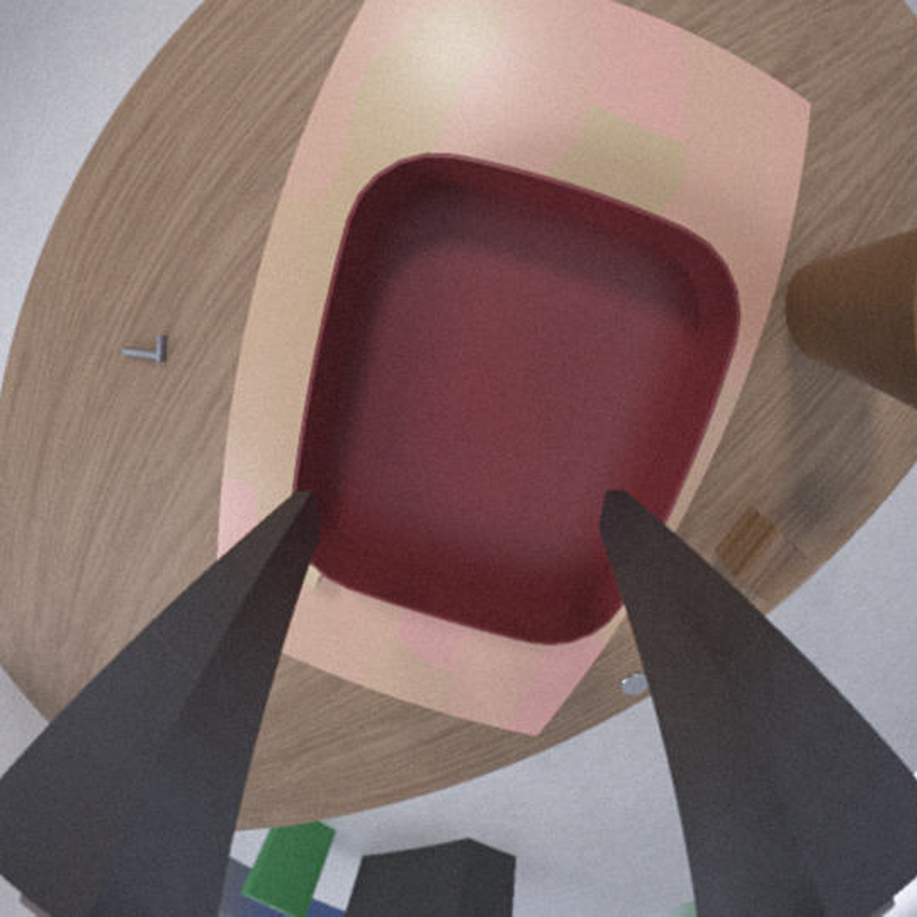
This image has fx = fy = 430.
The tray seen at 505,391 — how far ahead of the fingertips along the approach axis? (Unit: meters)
approximately 0.097 m

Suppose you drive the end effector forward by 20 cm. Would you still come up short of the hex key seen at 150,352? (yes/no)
no

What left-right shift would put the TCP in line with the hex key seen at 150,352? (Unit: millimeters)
left 192 mm

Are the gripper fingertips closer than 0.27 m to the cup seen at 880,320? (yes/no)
yes

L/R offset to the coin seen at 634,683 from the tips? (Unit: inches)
right 4.9 in

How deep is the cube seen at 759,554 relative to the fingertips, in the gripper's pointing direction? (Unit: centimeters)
approximately 4.0 cm

